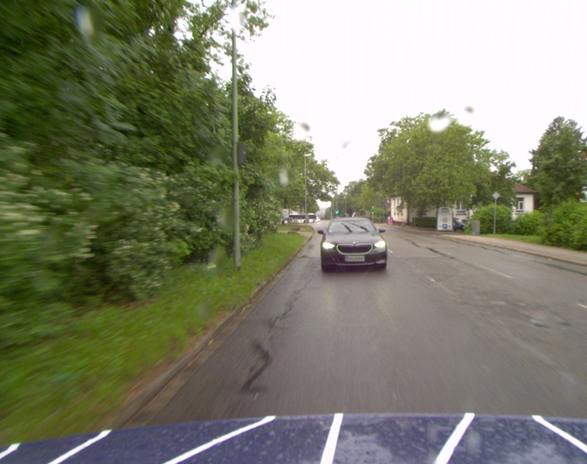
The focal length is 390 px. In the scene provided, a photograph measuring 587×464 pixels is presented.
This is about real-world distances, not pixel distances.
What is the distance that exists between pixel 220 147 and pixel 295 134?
40.9 m

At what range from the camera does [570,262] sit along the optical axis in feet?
39.3

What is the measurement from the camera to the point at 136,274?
6177 millimetres

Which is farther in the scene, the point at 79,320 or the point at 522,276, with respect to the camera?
the point at 522,276

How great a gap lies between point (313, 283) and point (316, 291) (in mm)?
984

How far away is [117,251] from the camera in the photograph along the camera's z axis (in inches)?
241

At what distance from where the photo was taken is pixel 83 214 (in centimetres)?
479

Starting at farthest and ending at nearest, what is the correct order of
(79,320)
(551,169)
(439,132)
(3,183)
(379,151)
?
1. (379,151)
2. (439,132)
3. (551,169)
4. (79,320)
5. (3,183)

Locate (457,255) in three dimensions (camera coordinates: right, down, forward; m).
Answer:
(6.94, 0.97, 15.41)

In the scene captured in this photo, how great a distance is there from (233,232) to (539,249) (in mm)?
14174

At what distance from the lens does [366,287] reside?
8849mm

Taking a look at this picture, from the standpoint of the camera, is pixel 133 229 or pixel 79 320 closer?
pixel 79 320

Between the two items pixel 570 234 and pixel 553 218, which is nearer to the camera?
pixel 570 234

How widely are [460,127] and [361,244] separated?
31366 millimetres

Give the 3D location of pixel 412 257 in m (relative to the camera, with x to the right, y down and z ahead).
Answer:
(4.62, 0.98, 14.30)

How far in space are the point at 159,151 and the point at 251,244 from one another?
5142 mm

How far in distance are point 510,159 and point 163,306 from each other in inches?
1564

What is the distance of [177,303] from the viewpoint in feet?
21.5

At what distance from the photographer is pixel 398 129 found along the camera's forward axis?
49.1 metres

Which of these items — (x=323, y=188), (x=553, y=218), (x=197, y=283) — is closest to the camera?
(x=197, y=283)

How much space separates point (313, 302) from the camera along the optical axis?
25.1 ft

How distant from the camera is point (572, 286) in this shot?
831 centimetres

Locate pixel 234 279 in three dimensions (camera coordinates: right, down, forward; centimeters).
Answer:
(-124, 105, 890)
